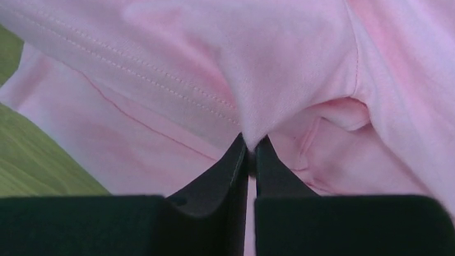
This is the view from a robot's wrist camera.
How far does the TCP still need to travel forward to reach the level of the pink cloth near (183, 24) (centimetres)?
6.3 centimetres.
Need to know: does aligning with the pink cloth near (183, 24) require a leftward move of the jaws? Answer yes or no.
Yes.
